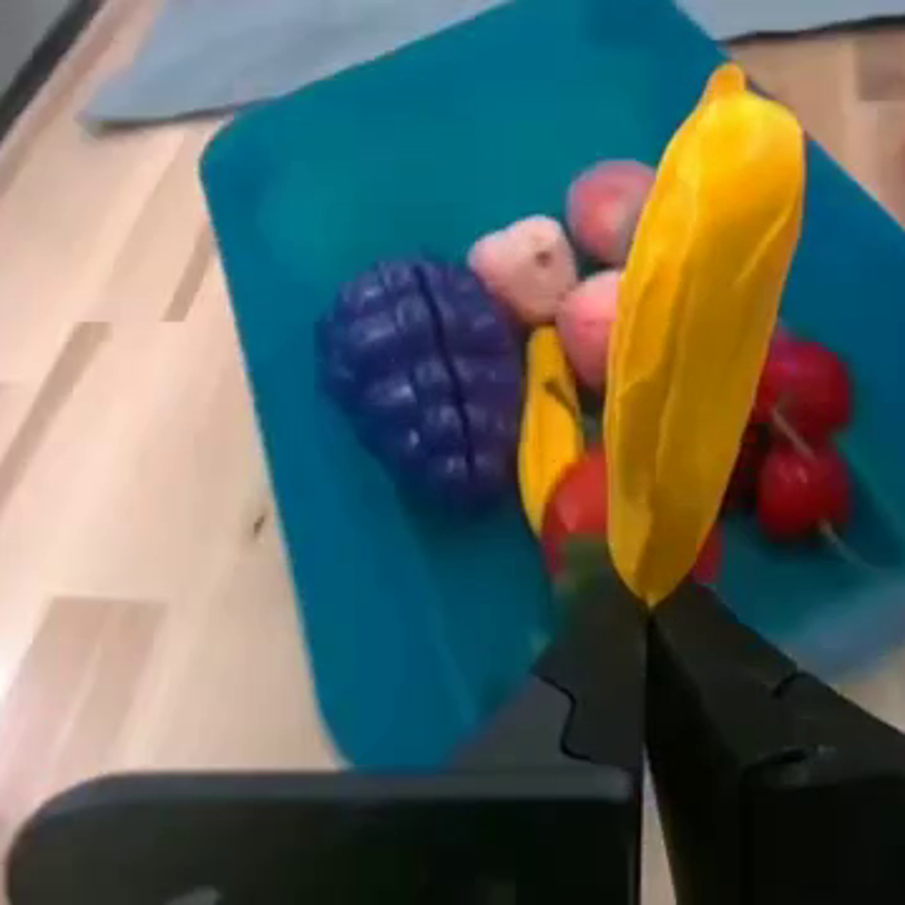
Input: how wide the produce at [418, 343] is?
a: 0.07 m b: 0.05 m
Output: b
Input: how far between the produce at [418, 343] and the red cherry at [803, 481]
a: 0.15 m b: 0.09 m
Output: b
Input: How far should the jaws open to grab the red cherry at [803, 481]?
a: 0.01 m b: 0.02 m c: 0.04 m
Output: b
